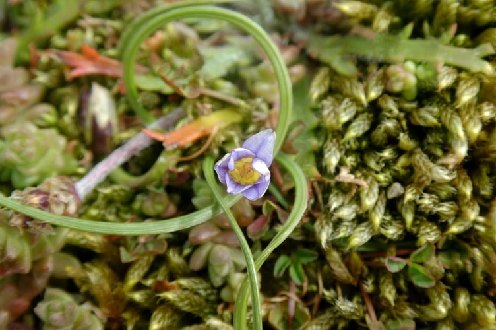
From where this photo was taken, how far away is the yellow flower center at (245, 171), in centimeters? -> 7.8 cm
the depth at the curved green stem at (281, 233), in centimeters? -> 7.7 cm
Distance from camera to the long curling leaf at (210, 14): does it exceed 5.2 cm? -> yep
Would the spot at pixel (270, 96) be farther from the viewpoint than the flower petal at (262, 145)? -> yep
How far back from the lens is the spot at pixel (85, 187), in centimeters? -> 9.5 cm
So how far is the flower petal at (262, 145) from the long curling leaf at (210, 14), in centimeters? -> 2.3 cm
